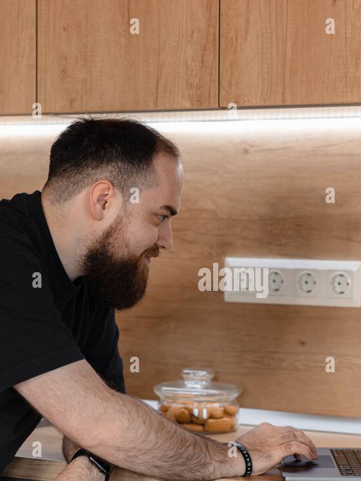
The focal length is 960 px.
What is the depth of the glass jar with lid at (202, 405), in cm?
192.0
